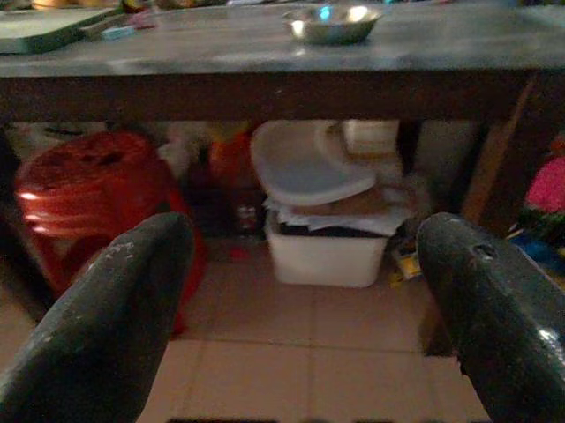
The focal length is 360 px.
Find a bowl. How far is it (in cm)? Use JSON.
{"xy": [328, 24], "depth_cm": 42.0}
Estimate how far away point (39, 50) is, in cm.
49.6
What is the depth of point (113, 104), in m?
0.48
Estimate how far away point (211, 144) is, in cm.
101.0
